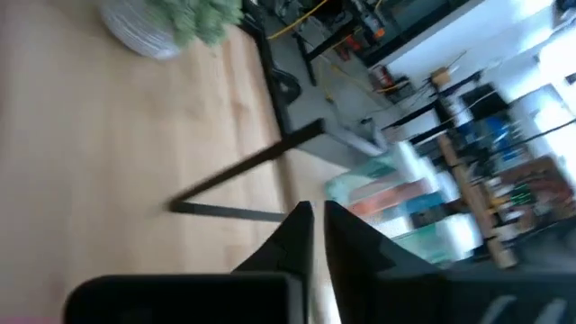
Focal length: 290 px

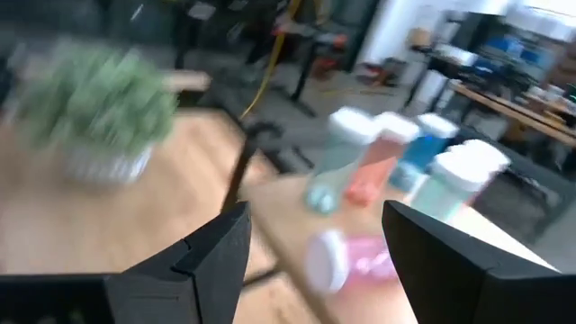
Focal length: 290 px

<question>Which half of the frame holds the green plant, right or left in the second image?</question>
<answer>Left</answer>
